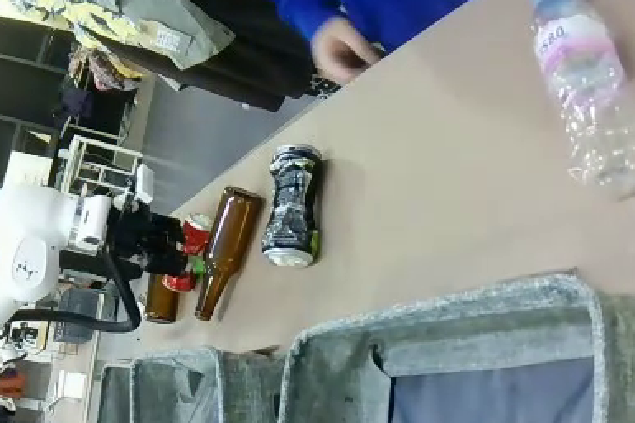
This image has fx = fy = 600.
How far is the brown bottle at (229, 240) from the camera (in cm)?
86.9
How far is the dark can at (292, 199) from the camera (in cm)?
66.9
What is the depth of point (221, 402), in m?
0.552
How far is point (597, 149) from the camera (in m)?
0.341
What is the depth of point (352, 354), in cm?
49.7
